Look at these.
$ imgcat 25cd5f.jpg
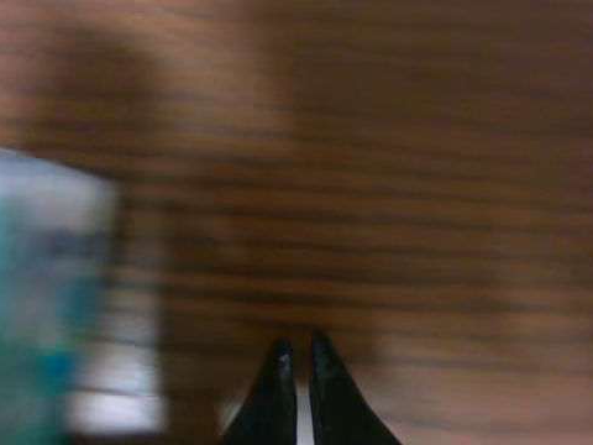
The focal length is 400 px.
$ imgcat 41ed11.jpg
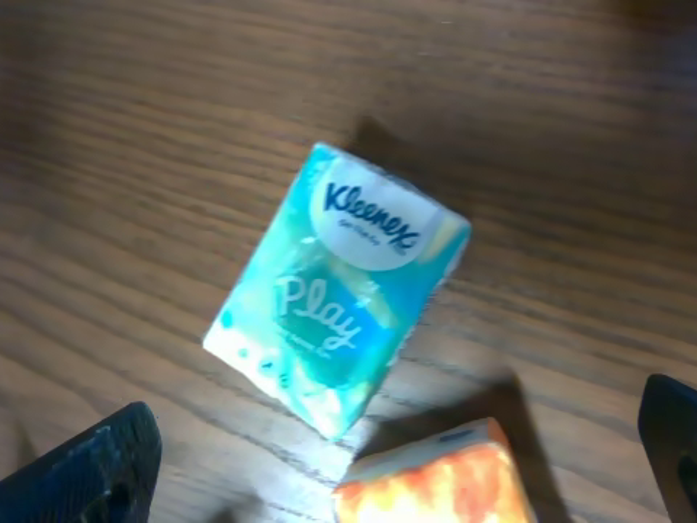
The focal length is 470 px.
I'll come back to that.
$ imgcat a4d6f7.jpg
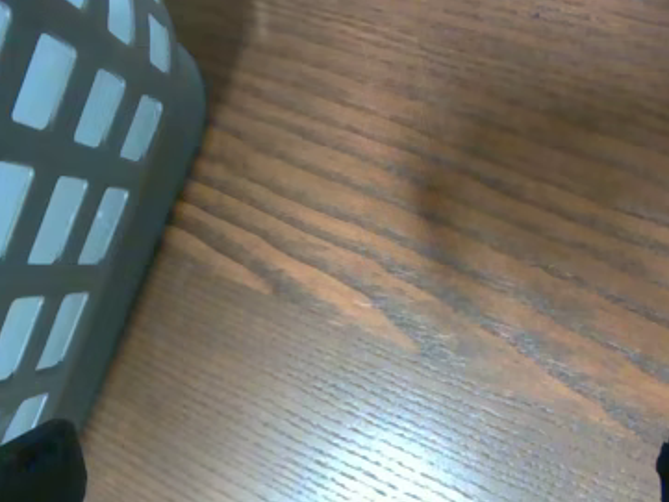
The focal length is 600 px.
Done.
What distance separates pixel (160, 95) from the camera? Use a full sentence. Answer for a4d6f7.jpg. Seen from the camera, pixel (160, 95) lies at a depth of 192 mm.
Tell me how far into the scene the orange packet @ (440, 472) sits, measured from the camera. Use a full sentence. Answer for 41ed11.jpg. The orange packet @ (440, 472) sits 127 mm from the camera.
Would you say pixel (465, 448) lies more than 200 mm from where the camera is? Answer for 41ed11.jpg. No
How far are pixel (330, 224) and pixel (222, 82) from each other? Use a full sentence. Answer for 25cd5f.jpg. The 3D distance between pixel (330, 224) and pixel (222, 82) comes to 42 mm.
